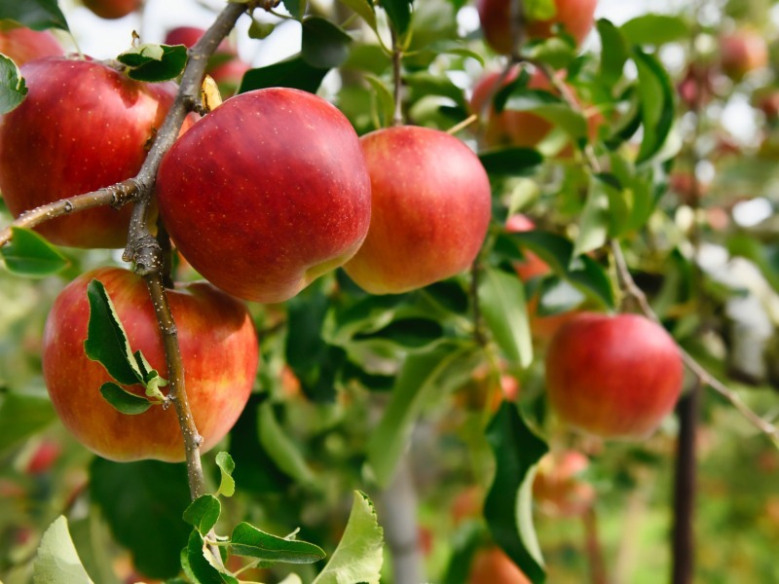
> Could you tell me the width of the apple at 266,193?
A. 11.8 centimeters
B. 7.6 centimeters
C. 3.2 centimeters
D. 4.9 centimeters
B
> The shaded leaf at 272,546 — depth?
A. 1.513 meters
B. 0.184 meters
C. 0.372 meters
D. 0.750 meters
C
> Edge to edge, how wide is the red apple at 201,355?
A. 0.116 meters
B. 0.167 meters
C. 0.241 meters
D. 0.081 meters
D
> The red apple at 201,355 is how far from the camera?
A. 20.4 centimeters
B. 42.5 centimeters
B
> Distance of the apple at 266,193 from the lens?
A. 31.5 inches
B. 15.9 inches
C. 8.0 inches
B
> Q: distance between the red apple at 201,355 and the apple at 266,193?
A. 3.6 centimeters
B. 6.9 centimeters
B
